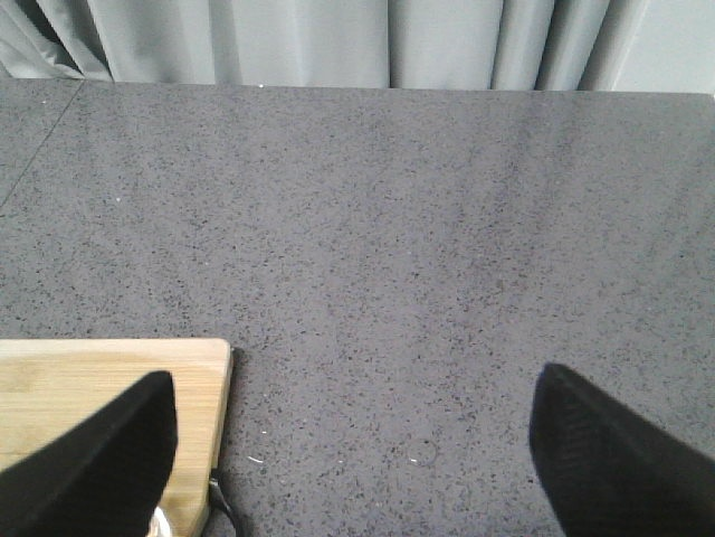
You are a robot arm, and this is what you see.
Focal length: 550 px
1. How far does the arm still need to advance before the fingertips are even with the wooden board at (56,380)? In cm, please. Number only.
18.1
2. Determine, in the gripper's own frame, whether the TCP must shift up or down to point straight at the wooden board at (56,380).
down
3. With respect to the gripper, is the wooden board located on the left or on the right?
left
